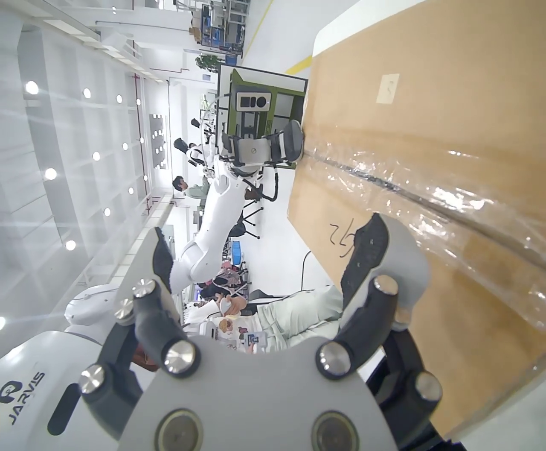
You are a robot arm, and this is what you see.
Q: Please report the distance between the lens and the spot at (179, 15).
A: The spot at (179, 15) sits 14.6 feet from the camera.
Q: How big is the depth gap between the spot at (149, 106) and the spot at (400, 325)?
A: Behind the spot at (400, 325), at a greater camera distance, sits the spot at (149, 106), by 18.4 feet.
Q: How far into the scene is the spot at (145, 199), counting from the camera?
A: Along the camera's viewing axis, the spot at (145, 199) is 19.8 feet out.
Q: Nearer to camera: the spot at (181, 76), or the spot at (53, 191)?
A: The nearer to the camera, of the spot at (181, 76) and the spot at (53, 191), is the spot at (53, 191).
